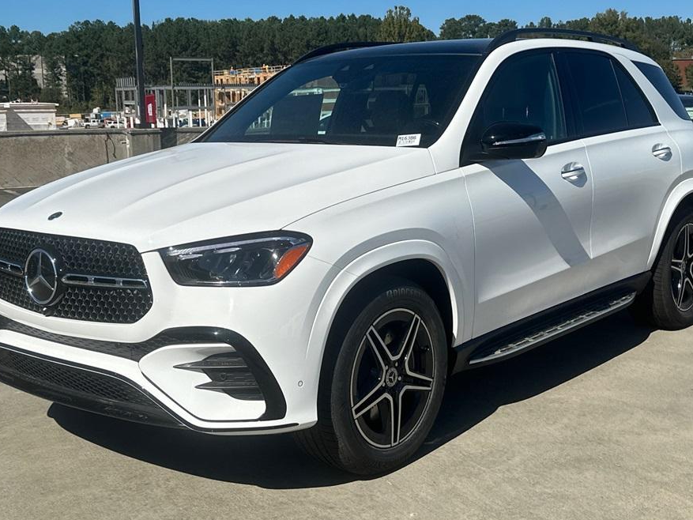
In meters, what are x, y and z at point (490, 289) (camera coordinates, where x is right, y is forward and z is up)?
(0.66, 4.18, -0.14)

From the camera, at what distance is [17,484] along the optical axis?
3.72 metres

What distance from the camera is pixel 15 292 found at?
12.2 feet

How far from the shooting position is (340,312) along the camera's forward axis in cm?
345

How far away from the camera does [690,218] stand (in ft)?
19.0

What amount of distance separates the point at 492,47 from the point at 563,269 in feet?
3.90

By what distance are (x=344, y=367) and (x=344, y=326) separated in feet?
0.51

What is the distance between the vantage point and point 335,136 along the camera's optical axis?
4.43 meters

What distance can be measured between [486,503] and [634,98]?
307 centimetres

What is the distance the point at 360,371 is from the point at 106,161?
13.6 m

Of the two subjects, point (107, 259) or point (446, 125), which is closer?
point (107, 259)

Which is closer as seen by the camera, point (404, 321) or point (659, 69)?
point (404, 321)

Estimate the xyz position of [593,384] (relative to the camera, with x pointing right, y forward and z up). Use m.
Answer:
(1.35, 4.96, -0.68)

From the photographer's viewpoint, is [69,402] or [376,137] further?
[376,137]

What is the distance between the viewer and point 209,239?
325 centimetres

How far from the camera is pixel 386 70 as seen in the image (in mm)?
4702

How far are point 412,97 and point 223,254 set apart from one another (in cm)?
161

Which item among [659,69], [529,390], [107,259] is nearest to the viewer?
[107,259]

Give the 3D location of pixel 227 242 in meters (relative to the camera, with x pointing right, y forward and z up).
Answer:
(-0.43, 3.25, 0.06)

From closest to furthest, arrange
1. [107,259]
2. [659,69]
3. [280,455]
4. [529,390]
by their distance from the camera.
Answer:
[107,259] → [280,455] → [529,390] → [659,69]

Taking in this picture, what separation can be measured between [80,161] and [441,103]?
1323cm

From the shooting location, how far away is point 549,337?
180 inches

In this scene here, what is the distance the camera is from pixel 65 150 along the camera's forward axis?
16.3 metres
